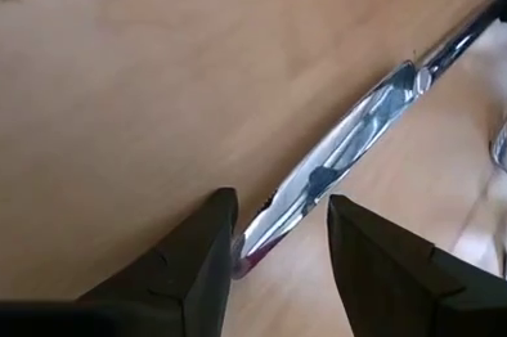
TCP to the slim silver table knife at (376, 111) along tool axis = 1.3 inches
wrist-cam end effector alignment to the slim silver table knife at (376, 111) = Right: 1.3 inches, up: 0.7 inches
